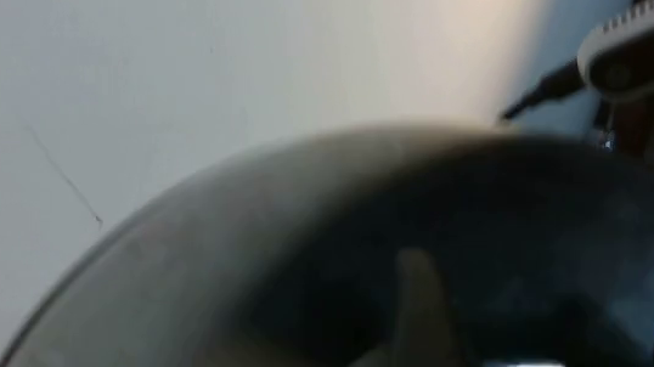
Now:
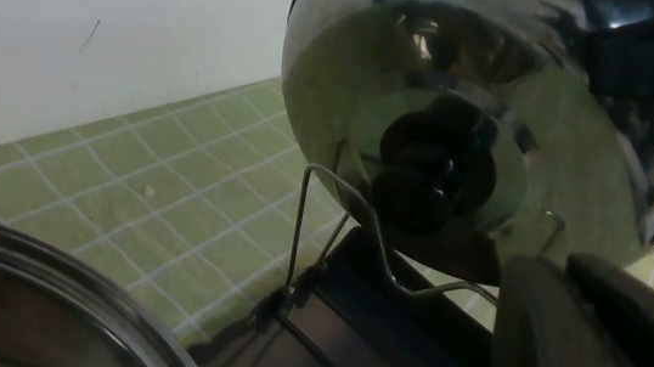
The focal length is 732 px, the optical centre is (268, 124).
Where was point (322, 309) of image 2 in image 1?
out of view
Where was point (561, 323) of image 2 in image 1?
on the gripper
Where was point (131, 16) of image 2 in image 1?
out of view
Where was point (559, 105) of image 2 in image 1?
out of view
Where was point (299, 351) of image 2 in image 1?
out of view
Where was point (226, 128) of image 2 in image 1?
out of view
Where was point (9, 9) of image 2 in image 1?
out of view
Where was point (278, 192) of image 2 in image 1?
out of view
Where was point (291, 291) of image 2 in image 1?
out of view
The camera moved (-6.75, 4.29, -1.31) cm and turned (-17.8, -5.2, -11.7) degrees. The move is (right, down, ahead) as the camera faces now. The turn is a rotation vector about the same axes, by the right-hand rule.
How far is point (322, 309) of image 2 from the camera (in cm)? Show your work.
Match in image 1: out of view, so can't triangulate
Estimated depth: about 52.9 cm
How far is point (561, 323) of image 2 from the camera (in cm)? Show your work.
Match in image 1: it moves with the camera, so can't triangulate
Estimated depth: about 8.8 cm
